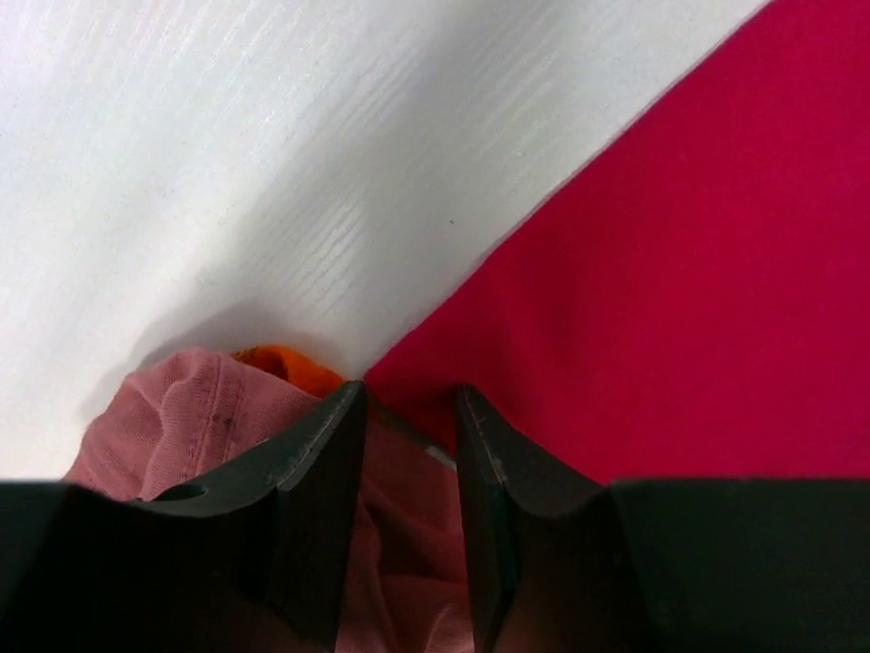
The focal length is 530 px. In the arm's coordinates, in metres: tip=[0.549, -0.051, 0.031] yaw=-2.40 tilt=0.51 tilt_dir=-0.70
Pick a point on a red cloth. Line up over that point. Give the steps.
Red cloth: pixel (672, 320)
Going straight down, the gripper lands at: (411, 389)
Offset right in the image ~ 0.068 m
Offset up in the image ~ 0.023 m
Image right, in the arm's axes = (cos(yaw), sin(yaw)) = (cos(-2.40), sin(-2.40)) = (-0.737, -0.675)
Image up, in the arm's axes = (-sin(yaw), cos(yaw)) = (0.675, -0.737)
Move = offset right * image right + offset up * image up = 0.068 * (-0.737, -0.675) + 0.023 * (0.675, -0.737) = (-0.035, -0.063) m
Goal = tip + move = (0.549, -0.051) + (-0.035, -0.063) = (0.514, -0.114) m
Distance to move = sqrt((-0.035)**2 + (-0.063)**2) = 0.072 m
Already lined up (within 0.02 m)? 0.072 >= 0.02, so no
